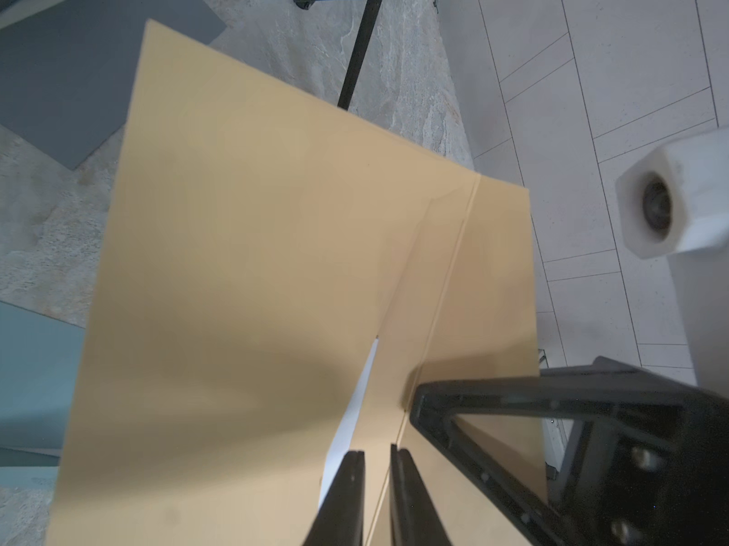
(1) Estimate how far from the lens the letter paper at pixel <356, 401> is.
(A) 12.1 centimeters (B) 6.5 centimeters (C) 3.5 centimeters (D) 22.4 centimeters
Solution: (A)
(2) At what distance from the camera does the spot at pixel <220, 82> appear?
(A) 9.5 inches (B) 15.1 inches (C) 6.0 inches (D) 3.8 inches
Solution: (D)
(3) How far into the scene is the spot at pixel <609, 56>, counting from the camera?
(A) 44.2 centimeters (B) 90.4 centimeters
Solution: (A)
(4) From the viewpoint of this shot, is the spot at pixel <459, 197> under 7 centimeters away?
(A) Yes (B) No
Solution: (B)
